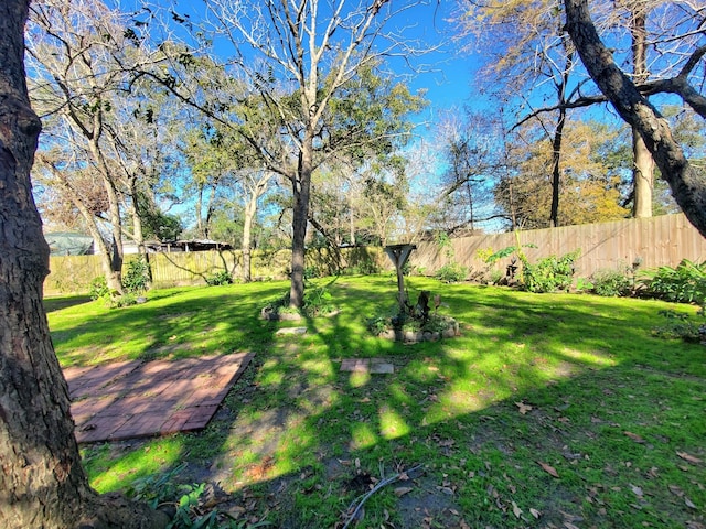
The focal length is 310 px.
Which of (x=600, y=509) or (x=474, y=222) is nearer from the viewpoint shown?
(x=600, y=509)

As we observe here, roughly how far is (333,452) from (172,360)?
290cm

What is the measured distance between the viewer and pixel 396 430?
233 centimetres

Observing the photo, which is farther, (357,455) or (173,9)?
(173,9)

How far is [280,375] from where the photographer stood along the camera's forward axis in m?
3.45

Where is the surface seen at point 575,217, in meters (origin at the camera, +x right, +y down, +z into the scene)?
(12.30, -2.59, 17.39)

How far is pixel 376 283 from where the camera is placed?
11352 mm

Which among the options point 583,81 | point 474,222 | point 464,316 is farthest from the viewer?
point 474,222

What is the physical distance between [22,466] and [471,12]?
7.50 meters

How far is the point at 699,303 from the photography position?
5.26 meters

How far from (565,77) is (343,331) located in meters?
8.91

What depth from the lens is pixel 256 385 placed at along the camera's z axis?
324 centimetres

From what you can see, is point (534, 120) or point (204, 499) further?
point (534, 120)

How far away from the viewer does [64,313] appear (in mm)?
8070

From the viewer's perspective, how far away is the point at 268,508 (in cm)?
168

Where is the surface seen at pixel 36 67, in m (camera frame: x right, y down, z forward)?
(-7.16, -4.46, 7.12)

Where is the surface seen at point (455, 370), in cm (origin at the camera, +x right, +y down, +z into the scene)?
(108, 113, 333)

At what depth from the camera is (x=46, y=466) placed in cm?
102

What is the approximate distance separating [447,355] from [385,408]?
4.62 feet

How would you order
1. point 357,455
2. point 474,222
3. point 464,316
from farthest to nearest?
point 474,222
point 464,316
point 357,455

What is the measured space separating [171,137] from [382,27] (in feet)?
34.8

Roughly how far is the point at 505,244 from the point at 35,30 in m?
12.5

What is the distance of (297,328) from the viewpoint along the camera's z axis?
5203mm
